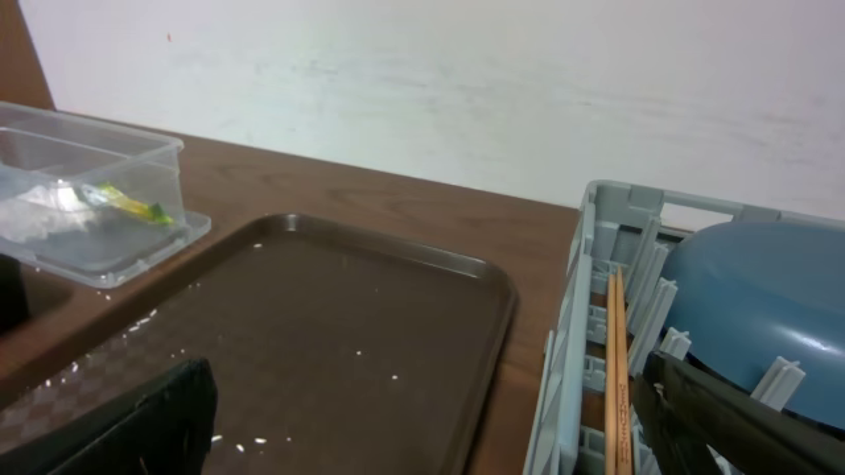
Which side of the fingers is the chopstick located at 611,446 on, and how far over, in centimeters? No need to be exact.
Right 12 cm.
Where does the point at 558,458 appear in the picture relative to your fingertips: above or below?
Below.
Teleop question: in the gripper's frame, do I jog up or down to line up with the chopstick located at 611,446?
Down.
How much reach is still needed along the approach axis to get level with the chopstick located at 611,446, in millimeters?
About 109 mm.
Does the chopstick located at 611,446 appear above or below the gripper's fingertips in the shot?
Below.
